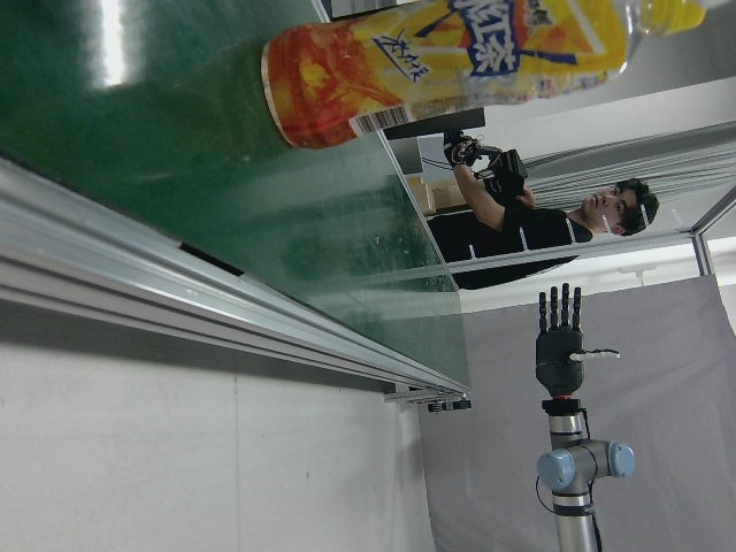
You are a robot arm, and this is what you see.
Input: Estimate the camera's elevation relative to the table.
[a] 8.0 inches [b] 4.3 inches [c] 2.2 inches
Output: b
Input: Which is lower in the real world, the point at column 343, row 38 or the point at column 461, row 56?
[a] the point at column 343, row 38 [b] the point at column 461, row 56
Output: a
